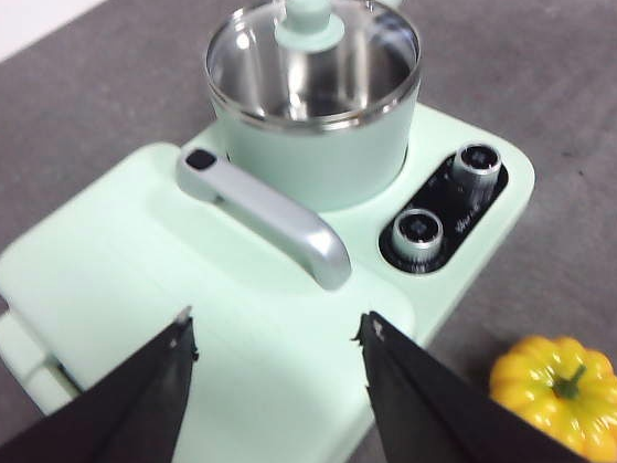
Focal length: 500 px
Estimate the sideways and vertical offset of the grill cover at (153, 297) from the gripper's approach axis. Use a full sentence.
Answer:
The in-plane displacement from the gripper axis to the grill cover at (153, 297) amounts to 7.9 cm left and 9.2 cm down.
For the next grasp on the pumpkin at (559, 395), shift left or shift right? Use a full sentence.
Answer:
To line up with the pumpkin at (559, 395), the gripper must shift right.
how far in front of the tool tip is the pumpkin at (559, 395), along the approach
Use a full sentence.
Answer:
The approach-axis offset between the TCP and the pumpkin at (559, 395) is 13.2 cm.
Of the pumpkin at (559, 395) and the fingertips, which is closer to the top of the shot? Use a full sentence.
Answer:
The fingertips are closer to the top edge than the pumpkin at (559, 395).
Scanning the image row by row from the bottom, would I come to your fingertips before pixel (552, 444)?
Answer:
No.
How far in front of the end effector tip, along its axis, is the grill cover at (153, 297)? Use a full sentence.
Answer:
To be level with the grill cover at (153, 297), the gripper must still advance 17.2 cm.
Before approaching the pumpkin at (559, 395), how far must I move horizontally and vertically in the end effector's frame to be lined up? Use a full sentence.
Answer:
The sideways and vertical offset from the gripper's axis to the pumpkin at (559, 395) is 16.3 cm right and 13.3 cm down.
